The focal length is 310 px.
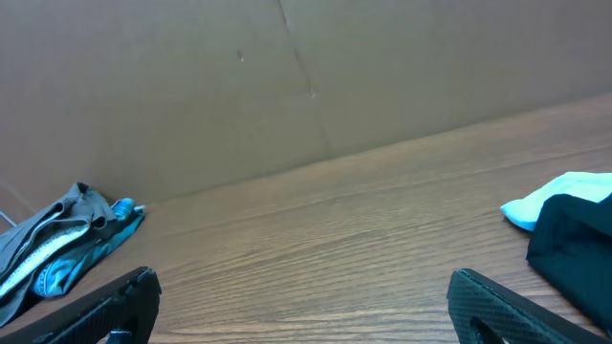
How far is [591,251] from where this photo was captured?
9.85 inches

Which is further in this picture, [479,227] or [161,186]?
[161,186]

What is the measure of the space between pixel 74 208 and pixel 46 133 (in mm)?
263

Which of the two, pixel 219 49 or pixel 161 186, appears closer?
pixel 219 49

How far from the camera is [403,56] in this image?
54.7 cm

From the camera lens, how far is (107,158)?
71.7 centimetres

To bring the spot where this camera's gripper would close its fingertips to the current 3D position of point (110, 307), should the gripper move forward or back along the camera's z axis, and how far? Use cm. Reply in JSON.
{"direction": "back", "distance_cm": 2.3}

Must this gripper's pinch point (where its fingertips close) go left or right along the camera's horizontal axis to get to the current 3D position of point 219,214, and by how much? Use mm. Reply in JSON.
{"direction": "left", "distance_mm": 159}

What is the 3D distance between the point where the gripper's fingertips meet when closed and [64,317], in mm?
58

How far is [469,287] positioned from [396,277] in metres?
0.256

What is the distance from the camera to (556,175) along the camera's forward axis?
1.241 ft

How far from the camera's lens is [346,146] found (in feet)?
2.100

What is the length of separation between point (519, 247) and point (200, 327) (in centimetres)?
35.0

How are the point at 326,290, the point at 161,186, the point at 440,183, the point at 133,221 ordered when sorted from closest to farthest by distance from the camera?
the point at 326,290
the point at 440,183
the point at 133,221
the point at 161,186

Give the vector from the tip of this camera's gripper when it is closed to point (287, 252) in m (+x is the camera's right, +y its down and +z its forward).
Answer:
(-0.021, 0.076, 0.326)

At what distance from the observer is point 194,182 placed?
72.1cm

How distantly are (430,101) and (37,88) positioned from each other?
0.803m

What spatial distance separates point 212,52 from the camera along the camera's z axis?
0.577 m

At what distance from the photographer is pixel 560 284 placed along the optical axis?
9.77 inches

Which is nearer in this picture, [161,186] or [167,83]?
[167,83]

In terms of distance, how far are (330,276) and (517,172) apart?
0.285 metres

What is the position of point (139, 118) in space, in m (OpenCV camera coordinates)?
(-0.350, -0.113, 0.658)

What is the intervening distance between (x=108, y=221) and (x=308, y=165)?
1.327ft

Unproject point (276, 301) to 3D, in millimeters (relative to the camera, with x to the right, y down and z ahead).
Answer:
(-30, 147, 347)

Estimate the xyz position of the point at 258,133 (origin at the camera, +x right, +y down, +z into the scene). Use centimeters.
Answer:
(-9.3, -7.8, 64.6)

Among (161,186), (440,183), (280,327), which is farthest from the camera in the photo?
(161,186)

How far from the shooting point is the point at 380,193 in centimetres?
47.3
